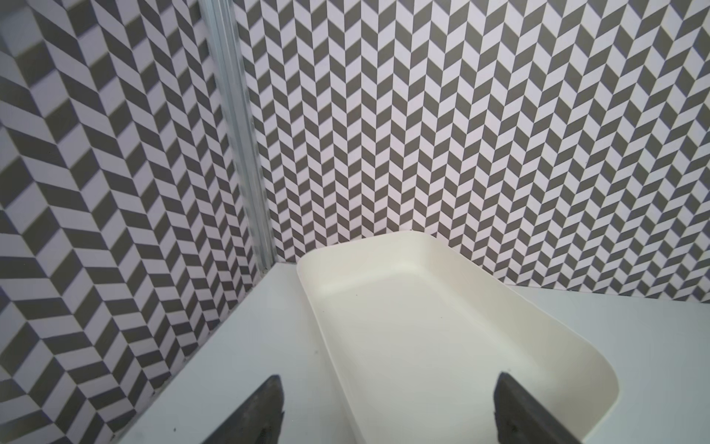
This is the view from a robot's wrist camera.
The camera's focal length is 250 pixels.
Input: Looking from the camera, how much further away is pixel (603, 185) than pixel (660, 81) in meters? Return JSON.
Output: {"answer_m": 0.070}
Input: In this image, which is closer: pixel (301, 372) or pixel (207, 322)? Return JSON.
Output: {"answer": "pixel (301, 372)"}
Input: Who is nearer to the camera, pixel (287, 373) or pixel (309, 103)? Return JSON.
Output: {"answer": "pixel (287, 373)"}
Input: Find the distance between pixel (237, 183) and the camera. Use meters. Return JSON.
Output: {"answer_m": 0.456}
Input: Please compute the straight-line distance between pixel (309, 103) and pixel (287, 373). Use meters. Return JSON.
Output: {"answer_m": 0.380}
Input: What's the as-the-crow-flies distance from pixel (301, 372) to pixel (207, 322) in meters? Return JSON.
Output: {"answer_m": 0.205}
